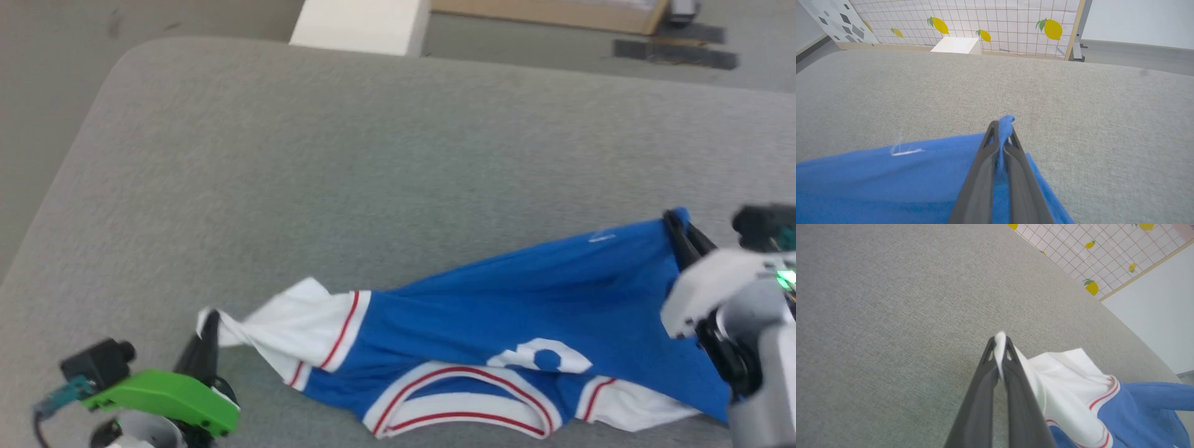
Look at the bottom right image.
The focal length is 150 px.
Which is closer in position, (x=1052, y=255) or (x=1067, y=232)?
(x=1067, y=232)

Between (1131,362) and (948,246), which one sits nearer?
(948,246)

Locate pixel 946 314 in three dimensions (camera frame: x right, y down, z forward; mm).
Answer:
(-53, -18, 169)

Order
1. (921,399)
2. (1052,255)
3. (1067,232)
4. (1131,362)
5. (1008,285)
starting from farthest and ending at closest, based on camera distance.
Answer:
1. (1052,255)
2. (1067,232)
3. (1131,362)
4. (1008,285)
5. (921,399)

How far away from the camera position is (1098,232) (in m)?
0.687

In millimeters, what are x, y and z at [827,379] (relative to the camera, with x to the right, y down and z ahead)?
(-127, 38, 108)

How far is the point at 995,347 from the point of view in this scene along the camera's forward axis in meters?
0.089

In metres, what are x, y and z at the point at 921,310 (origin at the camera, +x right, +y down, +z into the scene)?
(-0.077, -0.021, 0.158)

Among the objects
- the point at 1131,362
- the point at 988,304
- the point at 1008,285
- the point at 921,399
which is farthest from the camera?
the point at 1131,362

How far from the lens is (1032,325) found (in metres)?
0.218

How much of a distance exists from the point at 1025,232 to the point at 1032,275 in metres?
0.674

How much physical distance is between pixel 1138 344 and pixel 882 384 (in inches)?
22.38

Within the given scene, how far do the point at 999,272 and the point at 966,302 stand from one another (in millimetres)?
92

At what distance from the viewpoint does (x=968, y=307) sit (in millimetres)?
184

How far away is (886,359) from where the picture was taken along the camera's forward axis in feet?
0.421

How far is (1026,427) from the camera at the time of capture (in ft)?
0.176

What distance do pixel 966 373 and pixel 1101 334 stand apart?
0.968ft

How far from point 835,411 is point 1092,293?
3.582 ft

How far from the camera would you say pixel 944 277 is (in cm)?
18.9

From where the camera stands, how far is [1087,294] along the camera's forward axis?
0.390m

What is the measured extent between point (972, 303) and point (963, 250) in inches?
3.78

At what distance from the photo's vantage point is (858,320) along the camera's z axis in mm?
131
